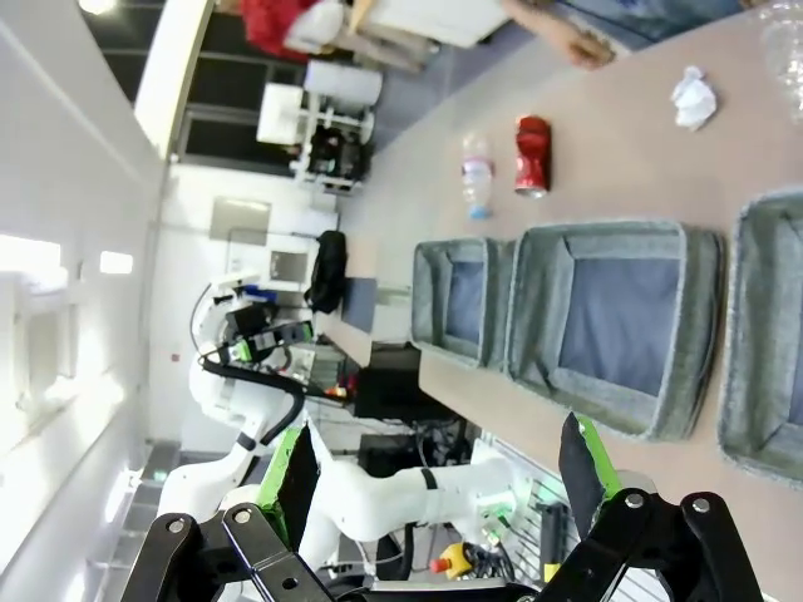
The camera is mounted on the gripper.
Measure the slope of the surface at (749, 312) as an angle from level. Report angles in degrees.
89 deg.
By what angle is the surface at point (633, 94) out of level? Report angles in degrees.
0 deg.
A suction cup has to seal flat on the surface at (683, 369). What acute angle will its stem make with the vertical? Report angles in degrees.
88 deg.
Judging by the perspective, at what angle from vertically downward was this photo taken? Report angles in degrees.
69 deg.
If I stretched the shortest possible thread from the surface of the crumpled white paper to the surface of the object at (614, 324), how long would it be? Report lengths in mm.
119 mm.
